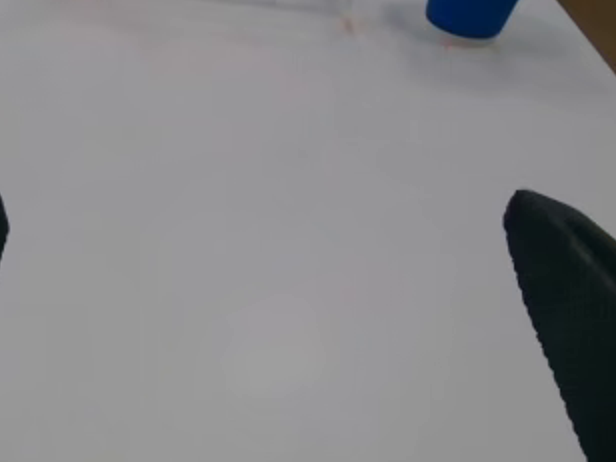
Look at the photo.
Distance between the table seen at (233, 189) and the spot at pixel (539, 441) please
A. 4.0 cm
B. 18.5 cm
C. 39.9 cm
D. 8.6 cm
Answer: B
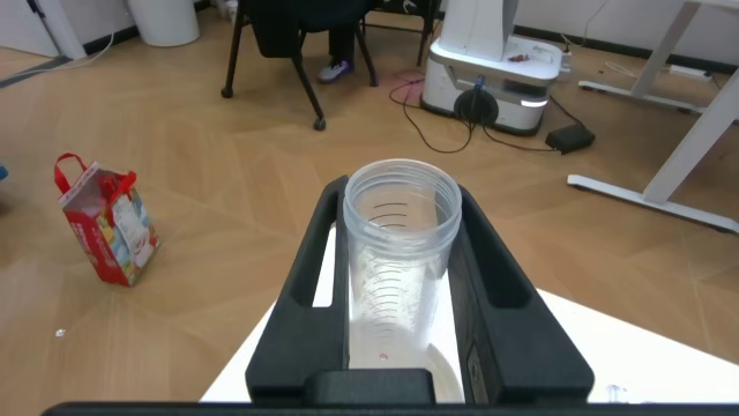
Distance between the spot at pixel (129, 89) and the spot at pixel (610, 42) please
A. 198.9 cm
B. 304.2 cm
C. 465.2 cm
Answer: B
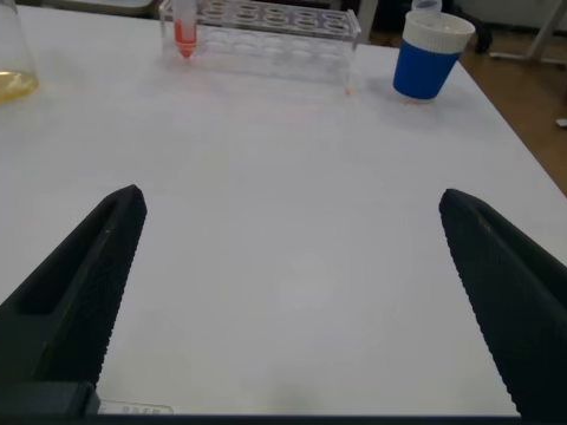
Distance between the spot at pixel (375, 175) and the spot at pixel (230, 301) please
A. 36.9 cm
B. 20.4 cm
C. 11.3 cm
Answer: B
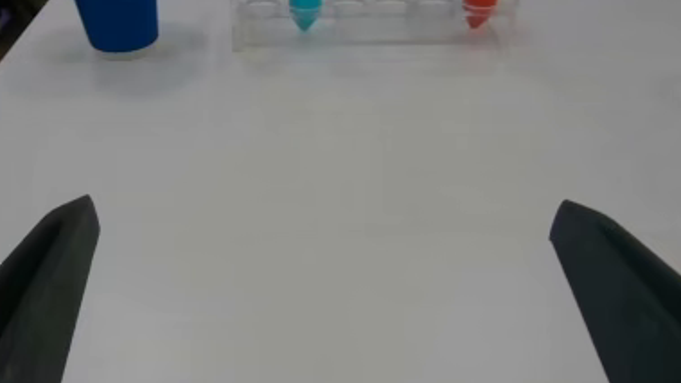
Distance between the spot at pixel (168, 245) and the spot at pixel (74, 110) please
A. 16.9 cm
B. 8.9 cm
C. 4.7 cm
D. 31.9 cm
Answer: A
